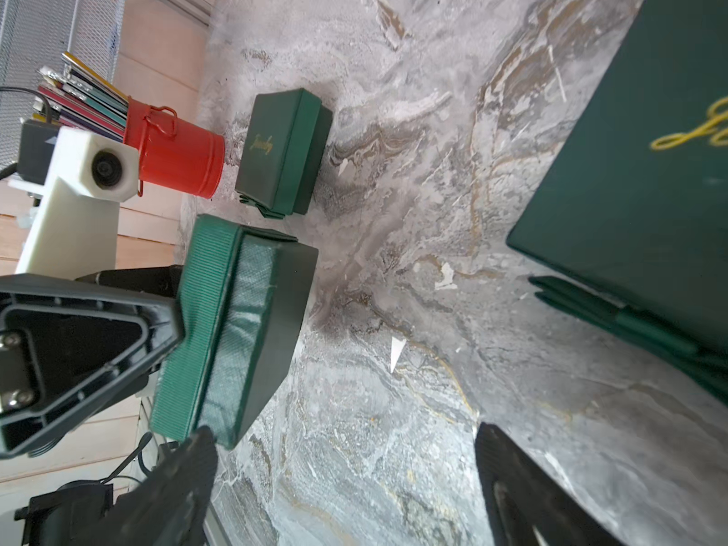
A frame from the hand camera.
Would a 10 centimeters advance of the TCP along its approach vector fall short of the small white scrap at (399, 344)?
No.

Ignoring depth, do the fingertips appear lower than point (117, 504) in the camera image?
No.

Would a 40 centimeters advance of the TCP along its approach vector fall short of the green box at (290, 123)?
No.

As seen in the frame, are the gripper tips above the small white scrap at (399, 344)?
No.

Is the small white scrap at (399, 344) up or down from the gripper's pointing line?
down

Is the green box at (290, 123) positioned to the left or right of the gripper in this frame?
left

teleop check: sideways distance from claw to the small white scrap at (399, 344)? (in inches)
1.1 to the right

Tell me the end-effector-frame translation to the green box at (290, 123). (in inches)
1.8 to the left, 3.0 up and 7.1 forward

